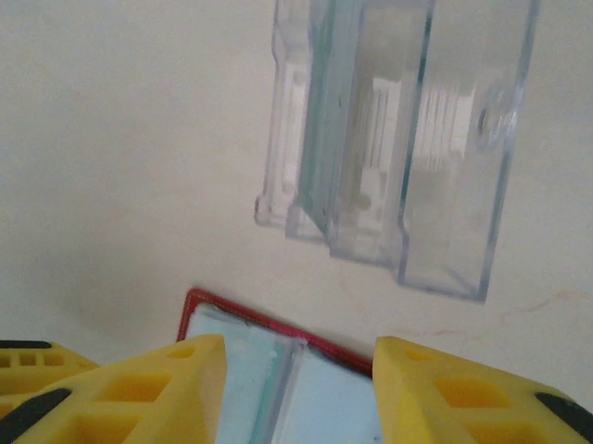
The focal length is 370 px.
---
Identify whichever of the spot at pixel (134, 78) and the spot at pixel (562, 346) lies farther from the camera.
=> I'd go with the spot at pixel (134, 78).
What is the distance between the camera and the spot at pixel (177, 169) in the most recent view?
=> About 23.3 centimeters from the camera.
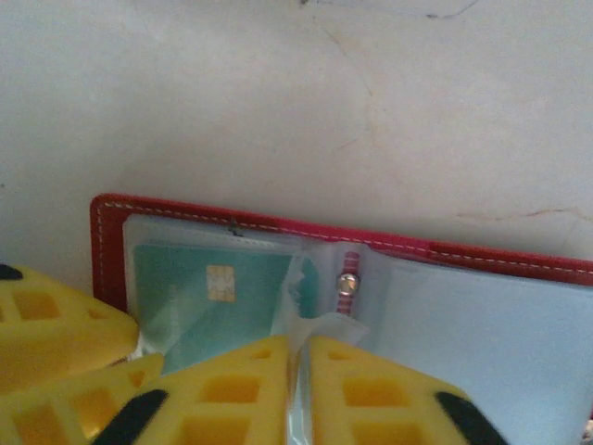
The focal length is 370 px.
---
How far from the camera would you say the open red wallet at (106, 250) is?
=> 11.4 centimeters, roughly.
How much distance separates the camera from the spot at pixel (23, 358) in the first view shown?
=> 19.3 centimeters.
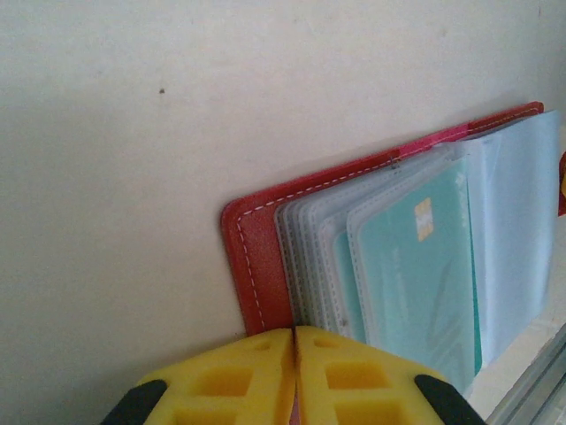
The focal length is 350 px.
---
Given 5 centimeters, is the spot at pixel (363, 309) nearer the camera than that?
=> nope
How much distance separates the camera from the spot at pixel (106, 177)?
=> Approximately 6.3 centimeters.
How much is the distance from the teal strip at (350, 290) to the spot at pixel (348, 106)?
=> roughly 4.9 centimeters
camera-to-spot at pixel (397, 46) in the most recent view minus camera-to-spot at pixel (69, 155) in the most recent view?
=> Roughly 4.3 centimeters farther from the camera.
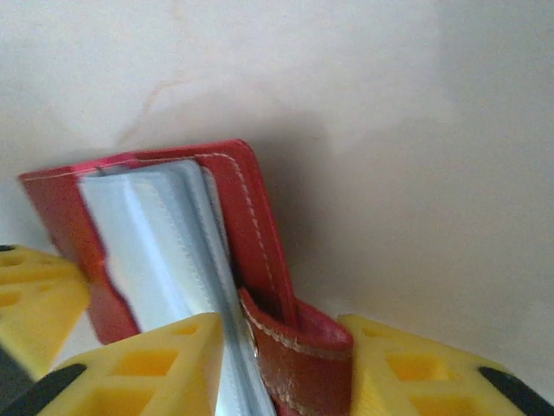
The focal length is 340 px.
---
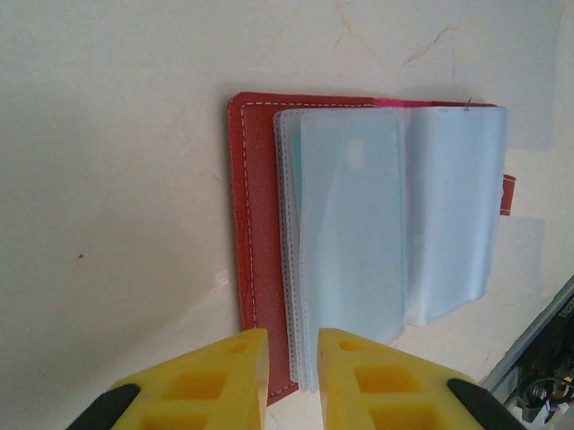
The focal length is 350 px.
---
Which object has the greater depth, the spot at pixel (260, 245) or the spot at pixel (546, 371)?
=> The spot at pixel (546, 371) lies farther out.
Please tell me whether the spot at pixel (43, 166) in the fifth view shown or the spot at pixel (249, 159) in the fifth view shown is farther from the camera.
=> The spot at pixel (249, 159) in the fifth view shown is farther.
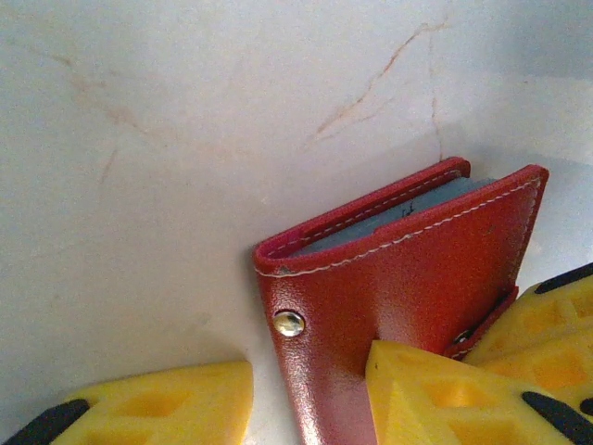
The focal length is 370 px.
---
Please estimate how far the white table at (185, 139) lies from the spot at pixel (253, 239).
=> It's about 2.2 centimeters.
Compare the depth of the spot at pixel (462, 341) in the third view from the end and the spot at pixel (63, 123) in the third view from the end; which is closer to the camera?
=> the spot at pixel (462, 341) in the third view from the end
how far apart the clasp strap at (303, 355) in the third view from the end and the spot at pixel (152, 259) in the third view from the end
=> Around 6.2 centimeters, point to point.
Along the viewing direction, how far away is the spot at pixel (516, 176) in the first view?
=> 17.7 centimeters.
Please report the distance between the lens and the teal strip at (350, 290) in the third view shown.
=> 8.8 centimeters.
